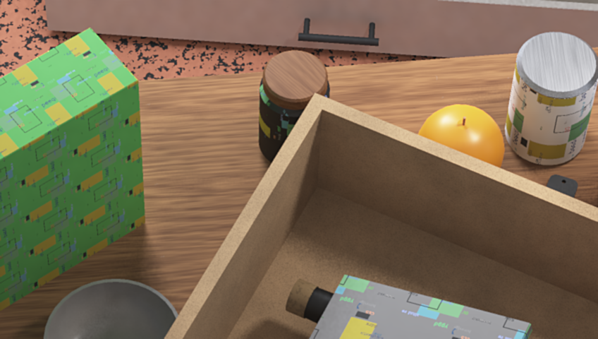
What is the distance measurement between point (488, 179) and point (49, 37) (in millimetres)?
1317

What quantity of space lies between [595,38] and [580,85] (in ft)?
3.51

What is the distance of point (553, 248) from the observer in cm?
198.5

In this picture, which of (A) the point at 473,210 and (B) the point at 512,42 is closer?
(A) the point at 473,210

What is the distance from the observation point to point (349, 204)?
2.07 m

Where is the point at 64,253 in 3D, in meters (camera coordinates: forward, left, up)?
(2.003, 0.204, -0.073)

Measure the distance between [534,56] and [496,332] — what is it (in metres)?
0.29

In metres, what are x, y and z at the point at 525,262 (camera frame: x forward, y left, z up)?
(2.021, -0.198, -0.081)

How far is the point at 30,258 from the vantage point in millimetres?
1972

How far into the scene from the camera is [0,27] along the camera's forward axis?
10.374ft

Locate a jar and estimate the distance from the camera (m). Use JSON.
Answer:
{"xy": [287, 96], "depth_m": 2.012}

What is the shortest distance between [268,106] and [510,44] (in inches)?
44.10

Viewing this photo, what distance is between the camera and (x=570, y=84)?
2.02m

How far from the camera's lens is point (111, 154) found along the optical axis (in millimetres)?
1939

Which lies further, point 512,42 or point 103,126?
point 512,42

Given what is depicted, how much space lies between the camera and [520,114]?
2064mm

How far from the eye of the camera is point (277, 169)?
1949 millimetres
